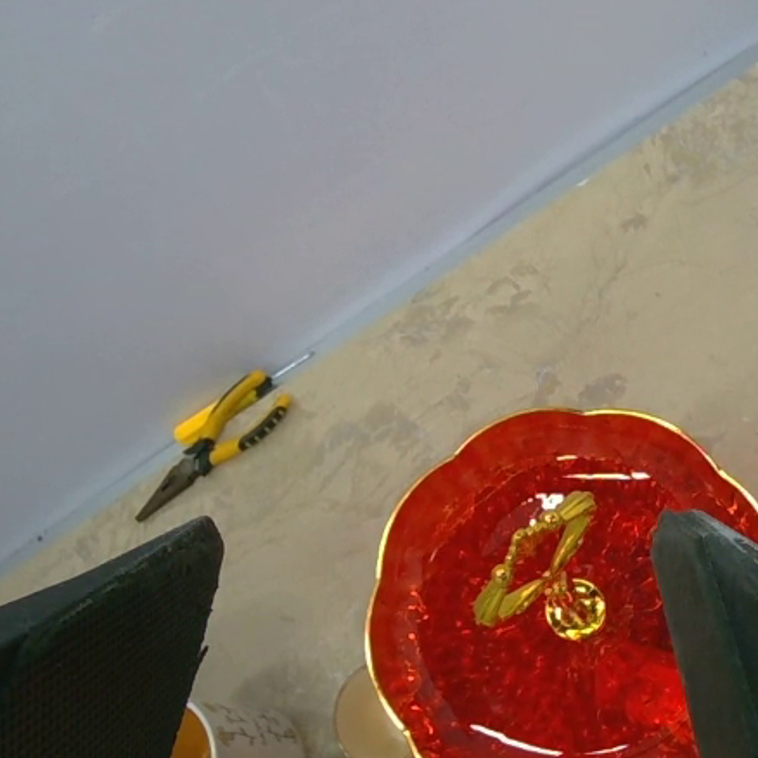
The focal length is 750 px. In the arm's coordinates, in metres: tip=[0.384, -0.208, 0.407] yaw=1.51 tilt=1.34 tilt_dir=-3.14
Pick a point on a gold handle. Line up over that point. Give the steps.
Gold handle: at (506, 606)
Going straight down, the gripper lands at: (565, 660)
Offset right in the picture ≈ -0.009 m
Offset up in the picture ≈ 0.007 m
Picture right, in the arm's axes = (cos(yaw), sin(yaw)) = (cos(1.51), sin(1.51)) = (0.061, 0.998)
Picture up, in the arm's axes = (-sin(yaw), cos(yaw)) = (-0.998, 0.061)
Move = offset right × picture right + offset up × picture up = -0.009 × (0.061, 0.998) + 0.007 × (-0.998, 0.061) = (-0.008, -0.009) m
New position = tip + move = (0.384, -0.208) + (-0.008, -0.009) = (0.376, -0.217) m
Distance to move = √((-0.008)² + (-0.009)²) = 0.012 m
Lined up before the move (within 0.02 m)? 0.012 < 0.02, so yes
